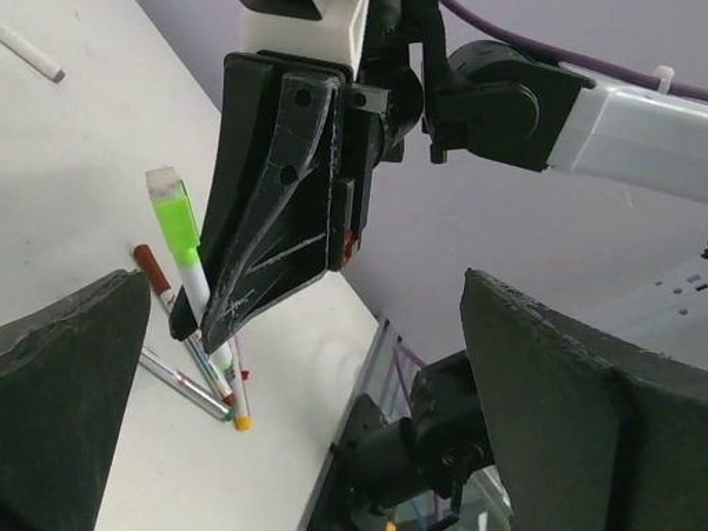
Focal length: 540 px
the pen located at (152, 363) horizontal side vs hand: left
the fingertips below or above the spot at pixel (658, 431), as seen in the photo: above
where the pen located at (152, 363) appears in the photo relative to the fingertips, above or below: below
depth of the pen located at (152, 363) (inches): 14.3
